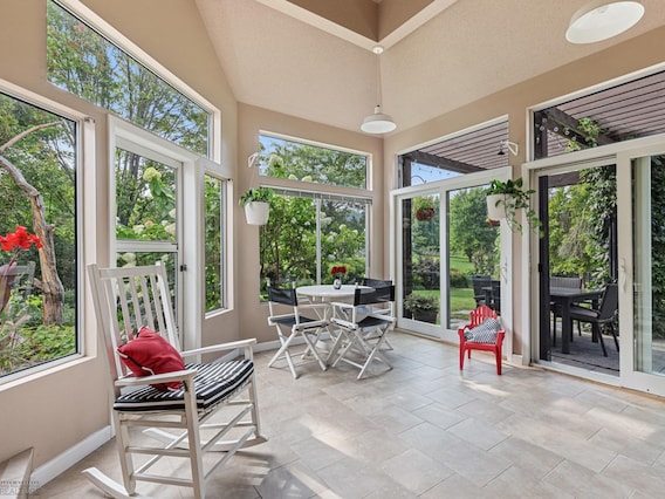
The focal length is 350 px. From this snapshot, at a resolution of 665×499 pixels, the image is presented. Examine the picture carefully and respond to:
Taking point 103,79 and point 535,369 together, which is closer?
point 103,79

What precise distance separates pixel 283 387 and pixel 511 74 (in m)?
3.88

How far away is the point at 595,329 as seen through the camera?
343 cm

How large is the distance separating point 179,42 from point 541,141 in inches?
143

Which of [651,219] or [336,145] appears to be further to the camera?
[336,145]

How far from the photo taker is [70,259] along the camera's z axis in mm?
2285

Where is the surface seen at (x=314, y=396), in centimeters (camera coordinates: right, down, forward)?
(-15, 124, 297)

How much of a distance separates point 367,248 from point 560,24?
342 centimetres

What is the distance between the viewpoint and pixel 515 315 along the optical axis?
3.73 metres

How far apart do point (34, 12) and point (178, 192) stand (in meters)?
1.70

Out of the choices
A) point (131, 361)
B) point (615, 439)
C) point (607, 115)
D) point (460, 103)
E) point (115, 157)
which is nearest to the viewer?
point (131, 361)

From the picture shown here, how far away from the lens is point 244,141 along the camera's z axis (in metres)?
4.27

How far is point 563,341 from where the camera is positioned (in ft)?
11.8

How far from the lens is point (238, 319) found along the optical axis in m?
4.23

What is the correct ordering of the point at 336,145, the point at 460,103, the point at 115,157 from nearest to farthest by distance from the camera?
the point at 115,157, the point at 460,103, the point at 336,145

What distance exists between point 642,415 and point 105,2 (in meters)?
4.76

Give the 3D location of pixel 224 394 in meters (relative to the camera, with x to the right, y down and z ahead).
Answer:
(-0.55, 0.74, 1.83)

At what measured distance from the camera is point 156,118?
3.04 m

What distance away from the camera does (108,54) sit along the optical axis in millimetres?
2580

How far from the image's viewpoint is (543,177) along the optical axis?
11.8 feet

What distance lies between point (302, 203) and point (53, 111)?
114 inches

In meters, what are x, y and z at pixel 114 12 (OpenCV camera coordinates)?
(-1.48, -1.61, 2.46)

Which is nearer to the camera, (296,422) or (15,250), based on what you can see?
(15,250)
